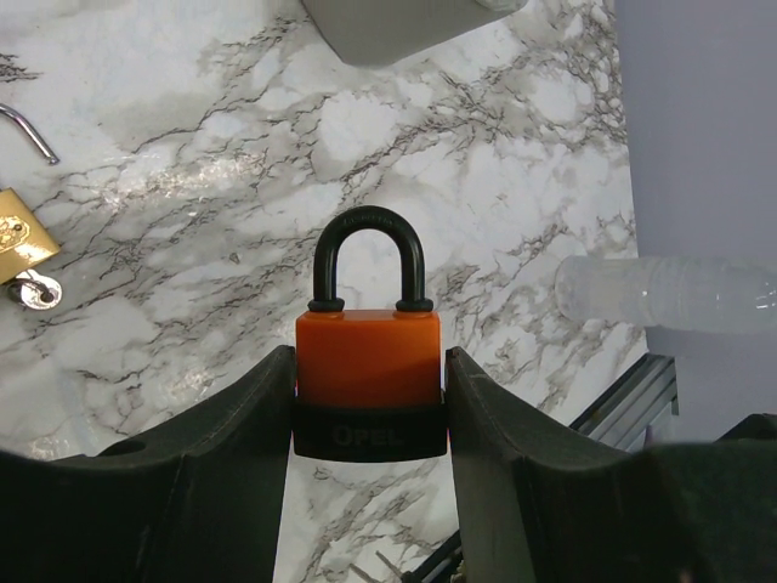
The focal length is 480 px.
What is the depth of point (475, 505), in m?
0.089
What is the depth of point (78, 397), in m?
0.222
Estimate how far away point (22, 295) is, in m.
0.203
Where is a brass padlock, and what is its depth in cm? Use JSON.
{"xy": [18, 243], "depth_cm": 19.6}
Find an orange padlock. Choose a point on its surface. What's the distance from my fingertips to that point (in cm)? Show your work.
Where the fingertips would meet: pixel (371, 357), depth ≈ 14.9 cm
Orange padlock: pixel (367, 346), depth ≈ 13.2 cm
Forward = object depth - fingertip depth = 13.2 - 14.9 = -1.7 cm
Right of the fingertips ≈ 0.0 cm
Down from the fingertips ≈ -0.5 cm
Distance = √(forward² + right² + down²) = √((-1.7)² + 0.0² + (-0.5)²) = 1.8 cm
